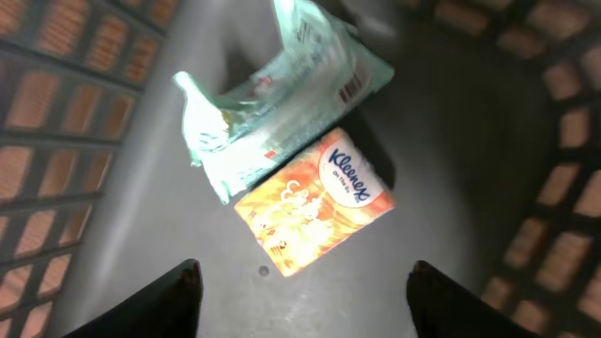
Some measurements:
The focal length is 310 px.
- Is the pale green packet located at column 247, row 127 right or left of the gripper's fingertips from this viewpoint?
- Left
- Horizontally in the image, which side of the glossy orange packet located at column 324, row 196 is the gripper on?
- Left
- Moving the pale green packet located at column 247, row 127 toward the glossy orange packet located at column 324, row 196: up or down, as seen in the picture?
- Down
